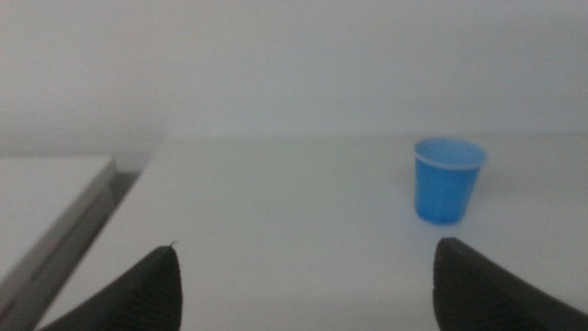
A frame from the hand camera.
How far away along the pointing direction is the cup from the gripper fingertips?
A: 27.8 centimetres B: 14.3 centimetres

A

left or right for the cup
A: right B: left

A

